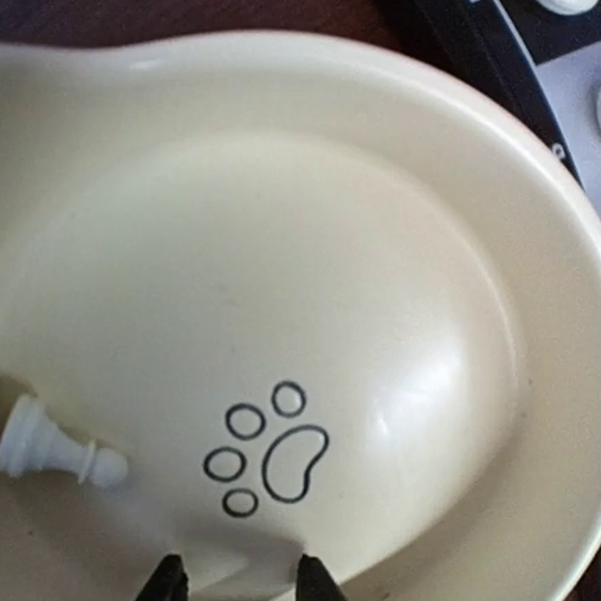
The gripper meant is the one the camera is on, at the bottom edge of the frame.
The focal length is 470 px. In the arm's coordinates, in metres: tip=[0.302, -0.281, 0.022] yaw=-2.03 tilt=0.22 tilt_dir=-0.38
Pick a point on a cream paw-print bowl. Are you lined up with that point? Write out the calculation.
Cream paw-print bowl: at (278, 265)
Where the gripper would land: (243, 575)
Error right in the image ≈ 0.005 m
Error up in the image ≈ 0.067 m
Image right, in the arm's axes = (cos(yaw), sin(yaw)) = (cos(-2.03), sin(-2.03)) = (-0.443, -0.896)
Image up, in the arm's axes = (-sin(yaw), cos(yaw)) = (0.896, -0.443)
Move = error right × image right + error up × image up = 0.005 × (-0.443, -0.896) + 0.067 × (0.896, -0.443) = (0.058, -0.034) m
Target = tip + move = (0.302, -0.281) + (0.058, -0.034) = (0.360, -0.315) m
Length of the move = √(0.058² + (-0.034)²) = 0.067 m
Lined up (within 0.02 m)? 0.067 ≥ 0.02, so no
